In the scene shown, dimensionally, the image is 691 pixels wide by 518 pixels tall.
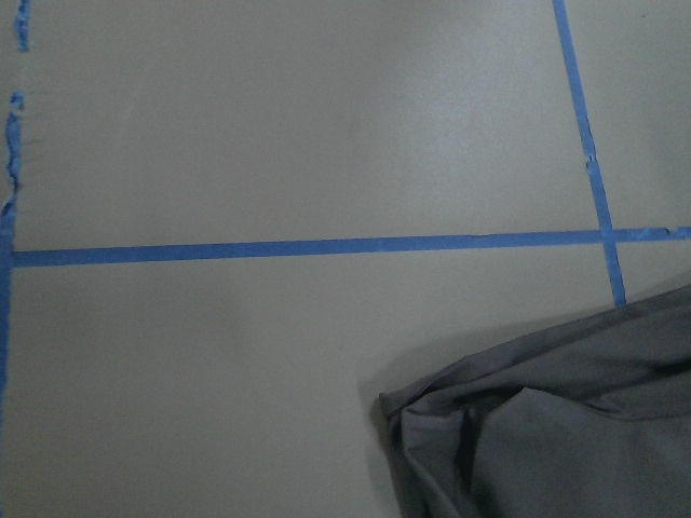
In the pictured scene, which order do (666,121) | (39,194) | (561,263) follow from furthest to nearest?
(666,121) > (561,263) > (39,194)

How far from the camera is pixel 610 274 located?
0.35m

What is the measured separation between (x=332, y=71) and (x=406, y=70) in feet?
0.18

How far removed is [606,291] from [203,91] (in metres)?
0.31

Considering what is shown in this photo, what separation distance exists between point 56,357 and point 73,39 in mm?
216

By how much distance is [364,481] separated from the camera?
1.000 feet

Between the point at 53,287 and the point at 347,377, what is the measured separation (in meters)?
0.19

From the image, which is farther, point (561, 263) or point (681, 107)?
point (681, 107)

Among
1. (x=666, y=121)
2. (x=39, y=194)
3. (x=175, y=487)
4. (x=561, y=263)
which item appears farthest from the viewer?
(x=666, y=121)

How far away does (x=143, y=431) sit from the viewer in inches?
11.64

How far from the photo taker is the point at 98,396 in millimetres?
297

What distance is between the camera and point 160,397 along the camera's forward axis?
301 millimetres

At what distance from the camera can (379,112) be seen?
35.9 centimetres

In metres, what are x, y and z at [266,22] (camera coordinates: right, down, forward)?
(-0.058, -0.174, 0.364)

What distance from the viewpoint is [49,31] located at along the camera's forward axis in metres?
0.34

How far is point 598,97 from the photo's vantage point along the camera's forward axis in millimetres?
385

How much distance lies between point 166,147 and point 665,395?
377 millimetres

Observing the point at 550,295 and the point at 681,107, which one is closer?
the point at 550,295

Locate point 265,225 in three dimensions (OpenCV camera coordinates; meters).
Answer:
(-0.053, -0.024, 0.331)

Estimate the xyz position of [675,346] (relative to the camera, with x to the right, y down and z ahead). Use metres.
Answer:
(0.228, 0.059, 0.346)

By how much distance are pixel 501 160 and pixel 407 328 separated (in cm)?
14.2

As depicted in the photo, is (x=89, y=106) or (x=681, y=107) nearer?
(x=89, y=106)

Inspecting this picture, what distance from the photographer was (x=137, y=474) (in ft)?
0.95
